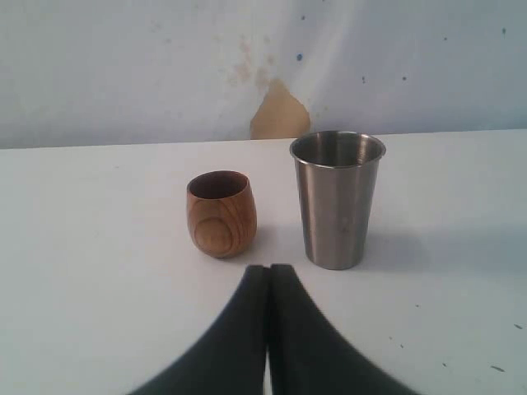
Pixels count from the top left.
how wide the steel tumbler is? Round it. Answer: 7 cm
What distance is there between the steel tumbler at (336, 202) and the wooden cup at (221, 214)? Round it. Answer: 11 cm
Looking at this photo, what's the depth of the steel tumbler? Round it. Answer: 36 cm
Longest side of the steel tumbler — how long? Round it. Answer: 13 cm
